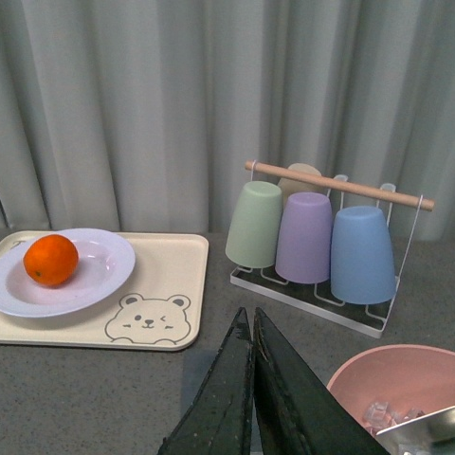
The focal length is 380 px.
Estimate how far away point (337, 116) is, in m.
0.653
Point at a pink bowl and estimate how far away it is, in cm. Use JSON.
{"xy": [430, 379], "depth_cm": 35.4}
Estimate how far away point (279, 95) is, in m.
0.647
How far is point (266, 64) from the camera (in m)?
0.594
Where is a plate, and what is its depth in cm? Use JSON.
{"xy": [106, 263], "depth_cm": 63.4}
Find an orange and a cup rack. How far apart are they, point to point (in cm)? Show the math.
Orange: pixel (51, 258), depth ≈ 55.5 cm
Cup rack: pixel (315, 299), depth ≈ 55.1 cm
Gap in the image plane ≈ 39.2 cm
Depth gap = 55.5 - 55.1 = 0.4 cm
Total distance = √(gap in the image plane² + depth gap²) = √(39.2² + 0.4²) = 39.2 cm
